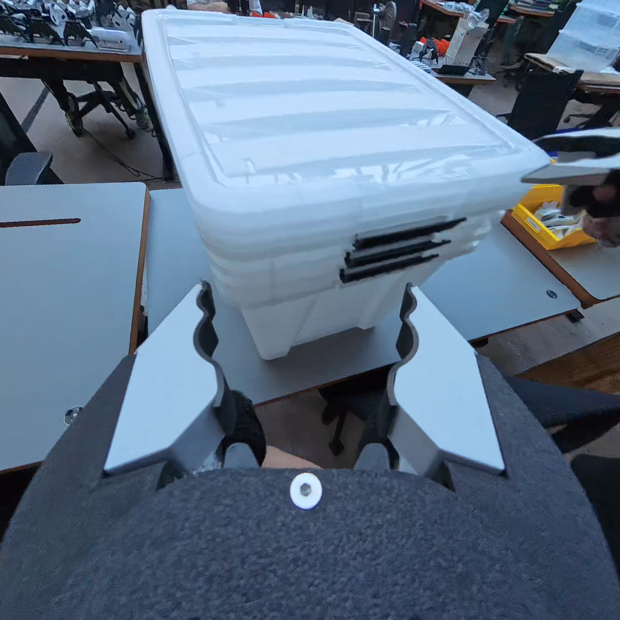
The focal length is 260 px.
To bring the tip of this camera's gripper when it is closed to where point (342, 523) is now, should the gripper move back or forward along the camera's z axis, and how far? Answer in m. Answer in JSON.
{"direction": "back", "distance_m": 0.107}

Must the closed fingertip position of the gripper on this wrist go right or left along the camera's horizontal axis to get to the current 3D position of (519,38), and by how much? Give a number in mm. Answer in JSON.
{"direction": "right", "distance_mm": 3154}

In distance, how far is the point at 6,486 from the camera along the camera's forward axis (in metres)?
0.61

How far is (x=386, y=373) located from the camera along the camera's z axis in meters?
0.64

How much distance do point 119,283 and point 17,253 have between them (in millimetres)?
264

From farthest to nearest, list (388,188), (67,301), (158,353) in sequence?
(67,301)
(388,188)
(158,353)

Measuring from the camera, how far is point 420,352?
0.09 m

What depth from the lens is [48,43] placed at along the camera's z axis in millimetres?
1309

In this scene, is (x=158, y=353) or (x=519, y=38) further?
(x=519, y=38)

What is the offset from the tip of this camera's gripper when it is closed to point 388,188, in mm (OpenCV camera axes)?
(71, -95, 83)

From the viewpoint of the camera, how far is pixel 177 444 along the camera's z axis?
6.1 cm

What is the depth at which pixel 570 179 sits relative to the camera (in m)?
0.26

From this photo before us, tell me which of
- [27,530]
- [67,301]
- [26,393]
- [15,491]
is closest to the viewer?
[27,530]

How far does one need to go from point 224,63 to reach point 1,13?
1915mm

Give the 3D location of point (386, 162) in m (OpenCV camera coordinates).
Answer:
(0.076, -0.146, 0.258)

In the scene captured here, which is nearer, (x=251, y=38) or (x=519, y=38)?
(x=251, y=38)

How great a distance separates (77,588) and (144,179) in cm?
252.9

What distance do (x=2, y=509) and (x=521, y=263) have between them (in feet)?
5.08

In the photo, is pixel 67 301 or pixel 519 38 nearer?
pixel 67 301

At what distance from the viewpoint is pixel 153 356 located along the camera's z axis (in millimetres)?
86

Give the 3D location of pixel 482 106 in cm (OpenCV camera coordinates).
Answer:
(223.0, -262.6, 335.5)

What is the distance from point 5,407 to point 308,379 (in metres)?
0.55

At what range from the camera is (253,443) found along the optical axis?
11.93 inches

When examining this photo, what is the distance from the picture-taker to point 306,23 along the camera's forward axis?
0.52m

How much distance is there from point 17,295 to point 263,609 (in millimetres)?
826

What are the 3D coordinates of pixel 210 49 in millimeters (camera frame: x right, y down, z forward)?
(-144, -376, 376)

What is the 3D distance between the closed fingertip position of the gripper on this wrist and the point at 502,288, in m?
0.88
